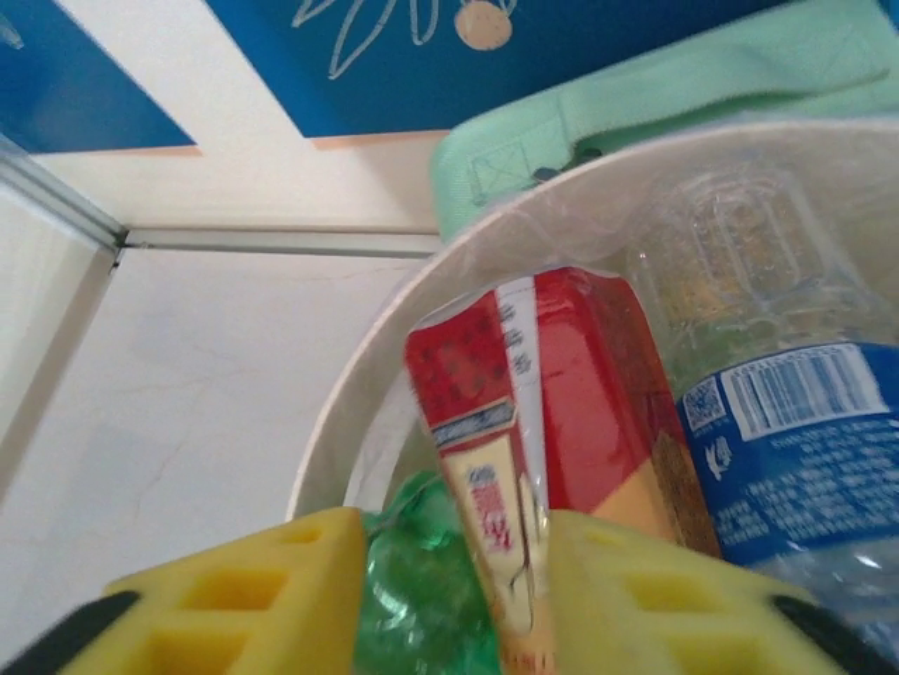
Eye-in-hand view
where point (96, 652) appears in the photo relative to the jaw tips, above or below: below
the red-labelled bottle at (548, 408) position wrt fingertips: 2.0 cm to the right, 0.5 cm up and 3.1 cm forward
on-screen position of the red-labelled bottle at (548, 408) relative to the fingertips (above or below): above
